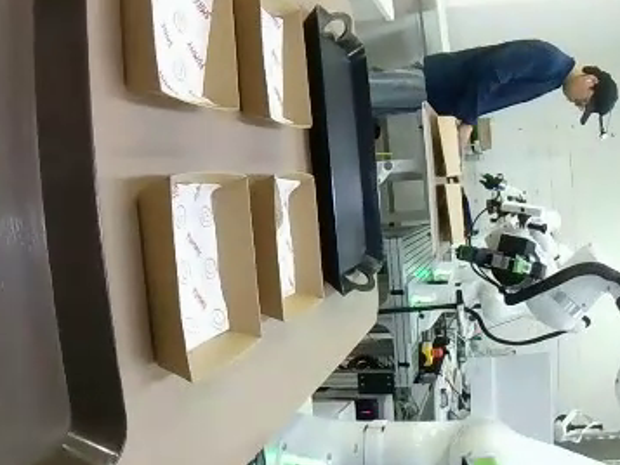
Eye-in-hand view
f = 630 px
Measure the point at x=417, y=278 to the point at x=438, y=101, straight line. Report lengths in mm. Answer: Close to 819 millimeters.
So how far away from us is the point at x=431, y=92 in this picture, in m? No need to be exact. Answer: About 2.23 meters.
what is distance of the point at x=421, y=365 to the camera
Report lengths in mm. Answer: It's roughly 2581 millimeters from the lens.
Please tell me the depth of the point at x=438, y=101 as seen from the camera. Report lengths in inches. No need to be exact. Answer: Somewhere near 88 inches.
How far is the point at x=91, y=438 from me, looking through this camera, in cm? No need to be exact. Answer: Its depth is about 33 centimeters.
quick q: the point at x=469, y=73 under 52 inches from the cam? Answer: no
